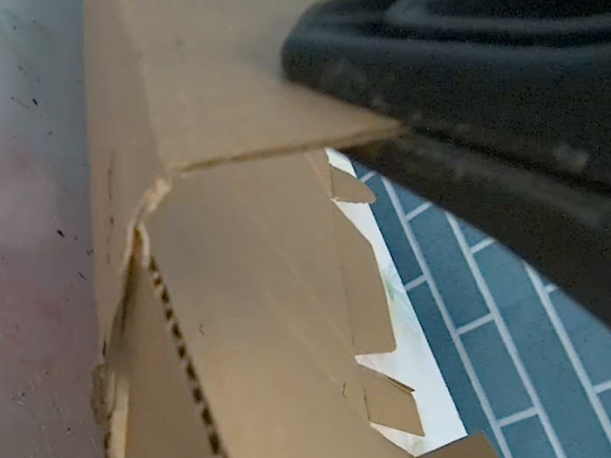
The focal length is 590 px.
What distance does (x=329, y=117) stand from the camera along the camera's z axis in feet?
0.276

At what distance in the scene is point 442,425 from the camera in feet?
1.719

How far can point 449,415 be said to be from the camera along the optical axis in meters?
0.547

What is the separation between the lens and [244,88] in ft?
0.298

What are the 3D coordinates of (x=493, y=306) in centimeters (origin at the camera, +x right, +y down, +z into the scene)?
(17.8, 7.9, 64.3)

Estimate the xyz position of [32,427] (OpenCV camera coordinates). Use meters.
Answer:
(-0.097, 0.065, 0.188)

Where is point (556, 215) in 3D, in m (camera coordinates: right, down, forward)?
(0.025, 0.000, 0.073)

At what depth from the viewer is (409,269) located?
0.691 m

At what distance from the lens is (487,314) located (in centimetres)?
64.3

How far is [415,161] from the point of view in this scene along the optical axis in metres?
0.082

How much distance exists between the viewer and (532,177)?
75 mm

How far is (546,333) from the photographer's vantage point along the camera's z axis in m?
0.615

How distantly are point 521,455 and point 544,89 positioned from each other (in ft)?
1.986
